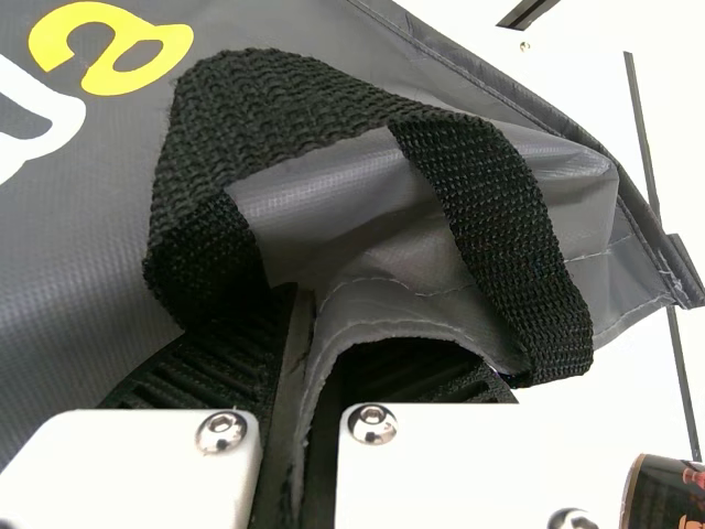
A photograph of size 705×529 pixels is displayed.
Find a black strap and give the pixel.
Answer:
(486, 208)

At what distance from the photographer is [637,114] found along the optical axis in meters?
0.508

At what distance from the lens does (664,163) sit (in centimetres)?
51.5

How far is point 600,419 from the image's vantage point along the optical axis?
43.0 cm

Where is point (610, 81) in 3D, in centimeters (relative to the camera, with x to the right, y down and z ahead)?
(30.2, -20.6, 49.7)

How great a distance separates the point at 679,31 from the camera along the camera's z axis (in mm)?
558

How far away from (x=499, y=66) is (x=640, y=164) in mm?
217

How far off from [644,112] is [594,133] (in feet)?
0.326

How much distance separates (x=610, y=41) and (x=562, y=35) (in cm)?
8.1

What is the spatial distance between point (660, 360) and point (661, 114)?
29.9cm

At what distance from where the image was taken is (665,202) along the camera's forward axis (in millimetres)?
507

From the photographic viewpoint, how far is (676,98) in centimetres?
54.0

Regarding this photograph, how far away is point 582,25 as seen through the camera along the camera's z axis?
48.8 centimetres

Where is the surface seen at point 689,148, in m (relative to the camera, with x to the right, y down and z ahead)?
(0.424, -0.138, 0.536)

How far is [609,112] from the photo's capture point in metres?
0.489
